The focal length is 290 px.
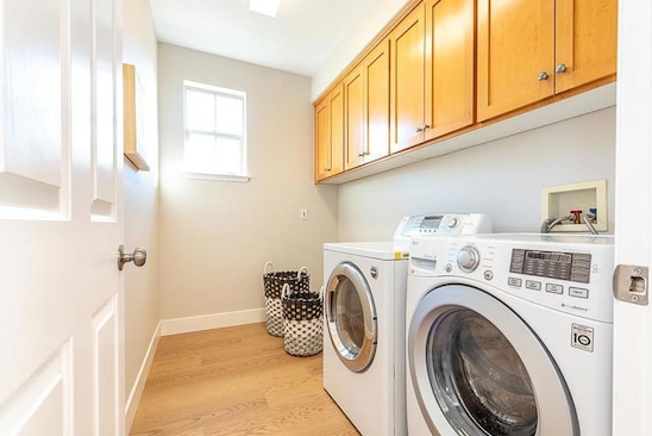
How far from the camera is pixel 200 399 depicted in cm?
164

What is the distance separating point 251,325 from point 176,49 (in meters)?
2.55

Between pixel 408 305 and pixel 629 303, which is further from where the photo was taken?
pixel 408 305

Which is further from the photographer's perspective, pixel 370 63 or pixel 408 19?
pixel 370 63

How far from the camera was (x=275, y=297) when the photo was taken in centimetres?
260

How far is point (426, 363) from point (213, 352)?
1807 mm

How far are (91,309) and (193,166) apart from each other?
242 centimetres

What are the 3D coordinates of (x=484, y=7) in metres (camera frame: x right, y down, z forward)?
(0.66, -0.87, 1.22)

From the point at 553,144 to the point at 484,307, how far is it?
931 mm

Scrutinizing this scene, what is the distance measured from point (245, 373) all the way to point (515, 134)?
2103 mm

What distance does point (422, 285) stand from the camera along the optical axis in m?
1.02

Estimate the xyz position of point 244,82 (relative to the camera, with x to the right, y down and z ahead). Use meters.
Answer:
(-0.76, -1.27, 2.85)

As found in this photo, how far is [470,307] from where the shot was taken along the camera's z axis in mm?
815

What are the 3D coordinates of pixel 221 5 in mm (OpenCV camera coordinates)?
(-708, -1455, 2102)

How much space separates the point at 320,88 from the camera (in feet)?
9.39

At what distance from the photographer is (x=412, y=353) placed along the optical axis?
1.03 metres

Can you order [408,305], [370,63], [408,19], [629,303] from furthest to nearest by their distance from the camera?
[370,63], [408,19], [408,305], [629,303]

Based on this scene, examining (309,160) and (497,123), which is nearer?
(497,123)

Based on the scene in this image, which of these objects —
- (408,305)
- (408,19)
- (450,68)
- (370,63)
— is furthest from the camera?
(370,63)

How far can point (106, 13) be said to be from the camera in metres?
0.74

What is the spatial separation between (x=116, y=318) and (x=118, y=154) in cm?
44

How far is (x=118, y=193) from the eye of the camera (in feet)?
2.72

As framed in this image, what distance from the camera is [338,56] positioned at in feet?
8.22
